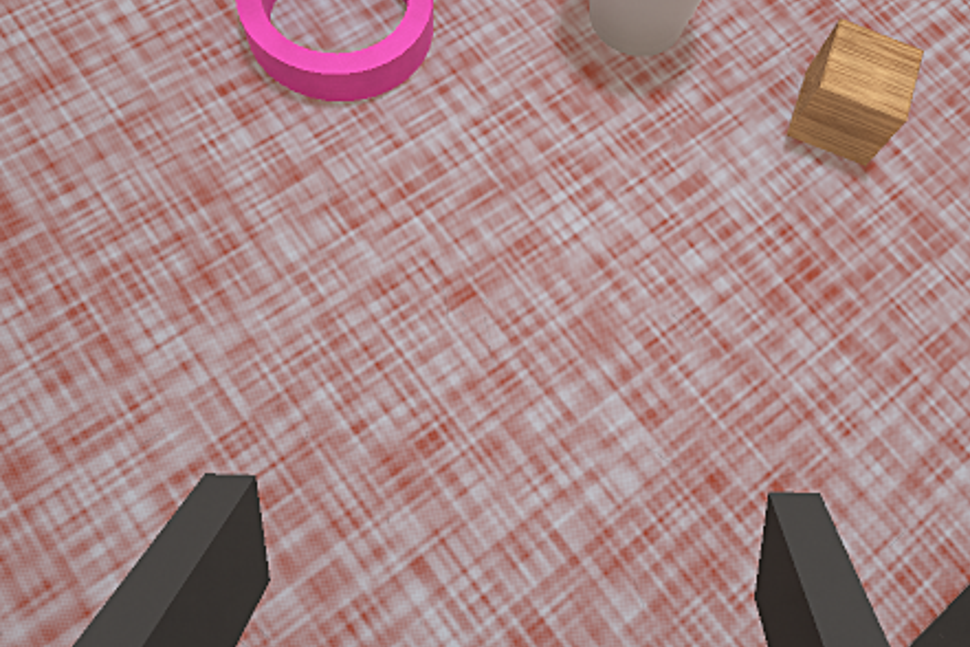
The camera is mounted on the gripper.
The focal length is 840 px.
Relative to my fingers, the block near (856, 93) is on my right.
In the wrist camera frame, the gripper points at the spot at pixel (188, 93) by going up.
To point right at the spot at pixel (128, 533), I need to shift 18.3 cm to the left and 13.2 cm down.
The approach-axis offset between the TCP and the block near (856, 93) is 32.5 cm.
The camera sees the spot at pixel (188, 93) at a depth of 43.7 cm.
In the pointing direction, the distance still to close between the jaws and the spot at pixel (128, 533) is 17.4 cm.
